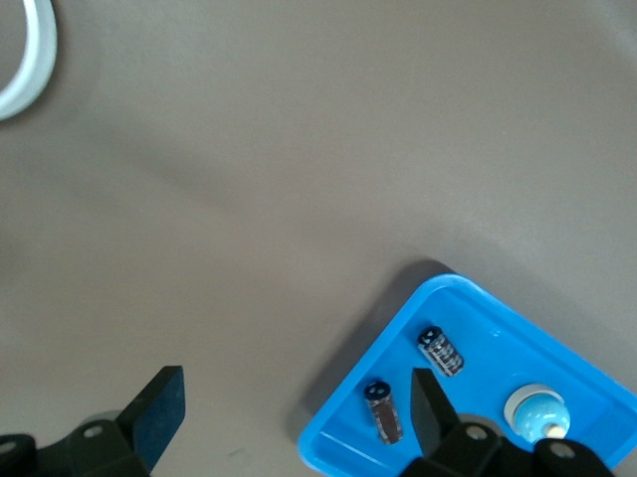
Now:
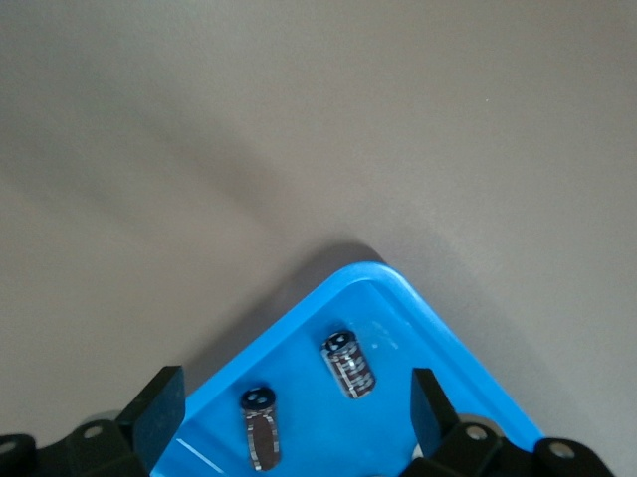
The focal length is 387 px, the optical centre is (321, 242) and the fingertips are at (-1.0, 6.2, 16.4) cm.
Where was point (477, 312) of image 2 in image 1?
[531, 291]
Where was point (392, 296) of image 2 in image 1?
[464, 295]
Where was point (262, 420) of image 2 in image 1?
[384, 406]
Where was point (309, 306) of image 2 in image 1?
[405, 316]
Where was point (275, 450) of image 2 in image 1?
[398, 427]
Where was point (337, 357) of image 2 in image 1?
[432, 348]
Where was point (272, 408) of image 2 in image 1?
[389, 396]
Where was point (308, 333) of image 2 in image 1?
[405, 335]
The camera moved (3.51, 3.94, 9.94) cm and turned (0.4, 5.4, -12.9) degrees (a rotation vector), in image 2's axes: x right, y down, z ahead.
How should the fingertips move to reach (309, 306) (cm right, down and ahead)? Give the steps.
Match in image 1: (405, 316)
Lens distortion: small
With the camera's turn undone = (405, 316) rotated by (-0.4, -5.4, 12.9) degrees = (349, 330)
Shift in x = 349 - 309 = 40 px
Pixels from centre = 349 - 321 = 28 px
Depth = (focal length · move right - pixels from centre · move ahead) / shift = (387 · 3.51 - 28 · 9.94) / 40 = (1358.37 - 278.32) / 40 = 1080.05 / 40 = 27.0 cm
Right of the camera = (x - centre x) · depth / focal length = (309 - 321) · 27.0 / 387 = -0.8 cm
Down from the camera = (y - centre y) · depth / focal length = (306 - 242) · 27.0 / 387 = 4.5 cm
From the fingertips = (right, down, depth) - fingertips = (-0.8, 4.5, 27.0) - (-1.0, 6.2, 16.4) = (0.2, -1.7, 10.6) cm
Is that point where the fingertips would close? no
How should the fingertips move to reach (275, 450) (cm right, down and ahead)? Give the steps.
Match in image 1: (398, 427)
Lens distortion: small
With the camera's turn undone = (398, 427) rotated by (-0.4, -5.4, 12.9) degrees = (318, 437)
Shift in x = 318 - 275 = 43 px
Pixels from centre = 318 - 321 = -3 px
Depth = (focal length · move right - pixels from centre · move ahead) / shift = (387 · 3.51 - (-3) · 9.94) / 43 = (1358.37 - (-29.82)) / 43 = 1388.19 / 43 = 32.3 cm
Right of the camera ≈ -3.9 cm
Down from the camera ≈ 17.5 cm
From the fingertips = (right, down, depth) - fingertips = (-3.9, 17.5, 32.3) - (-1.0, 6.2, 16.4) = (-2.9, 11.3, 15.9) cm
Is that point where the fingertips would close? no
